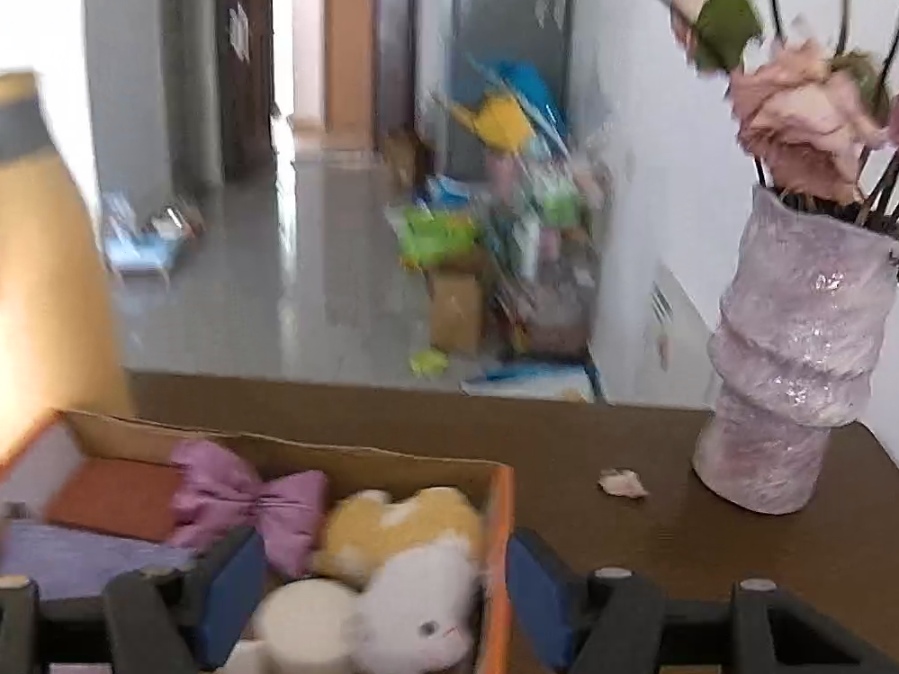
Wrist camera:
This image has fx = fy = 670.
Input: The white toy at pixel 408,629 less wide than 13 cm? Answer yes or no.
Output: Yes
Input: Which is nearer in depth, the white toy at pixel 408,629 or the plush toy at pixel 367,531?
Output: The white toy
